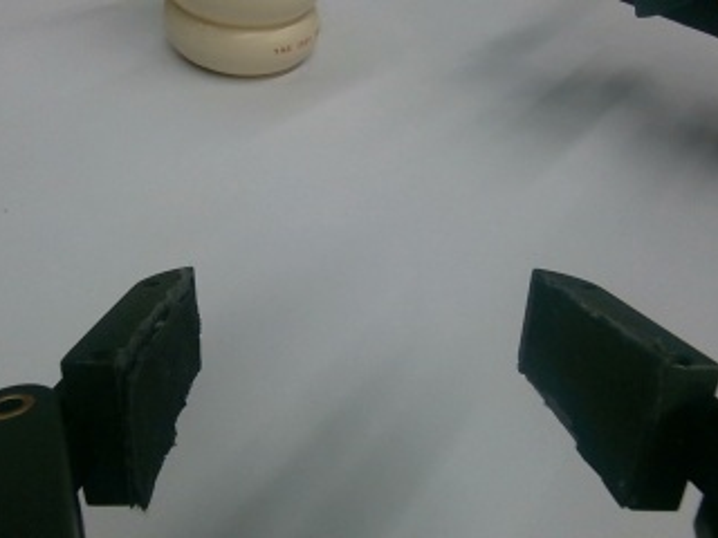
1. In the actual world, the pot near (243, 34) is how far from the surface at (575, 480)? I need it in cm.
28 cm
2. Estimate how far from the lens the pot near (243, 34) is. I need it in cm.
28 cm
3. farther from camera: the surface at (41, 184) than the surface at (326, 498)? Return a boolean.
true
